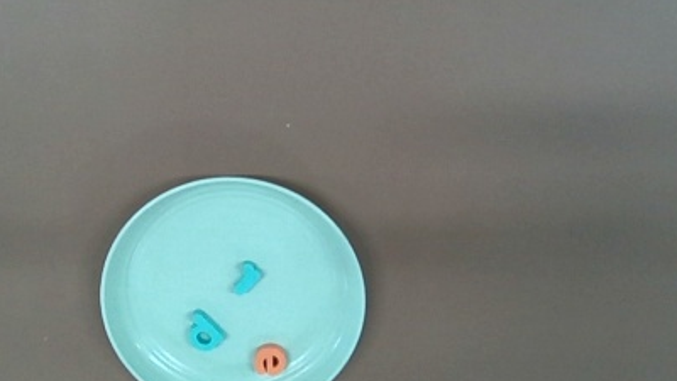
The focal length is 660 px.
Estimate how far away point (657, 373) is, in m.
0.519
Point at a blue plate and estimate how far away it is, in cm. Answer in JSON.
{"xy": [239, 253], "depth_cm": 50.1}
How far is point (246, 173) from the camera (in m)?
0.488
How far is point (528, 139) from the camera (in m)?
0.475
